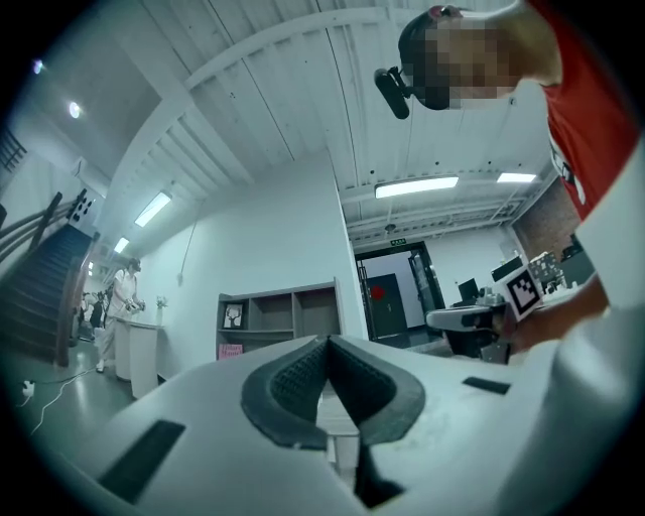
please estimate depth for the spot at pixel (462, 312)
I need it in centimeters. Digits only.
16.9
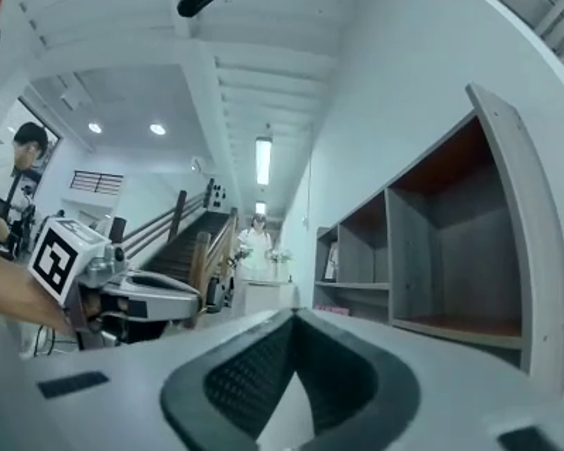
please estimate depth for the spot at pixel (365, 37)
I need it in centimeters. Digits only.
88.9
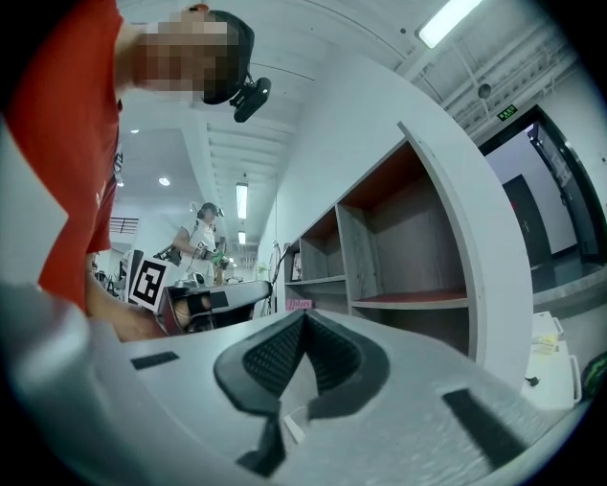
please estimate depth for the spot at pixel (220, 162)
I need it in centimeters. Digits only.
201.2
